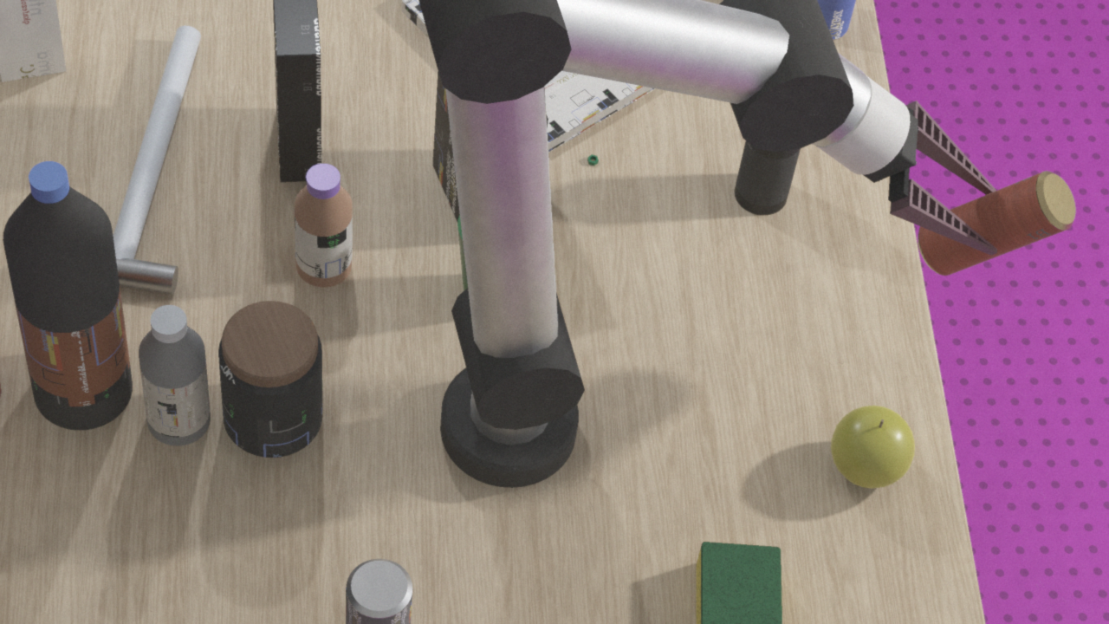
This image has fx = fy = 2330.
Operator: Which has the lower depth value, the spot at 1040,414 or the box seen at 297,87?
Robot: The box seen at 297,87
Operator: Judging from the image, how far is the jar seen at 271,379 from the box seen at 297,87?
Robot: Approximately 0.31 metres
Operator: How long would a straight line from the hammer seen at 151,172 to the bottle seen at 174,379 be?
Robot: Approximately 0.30 metres
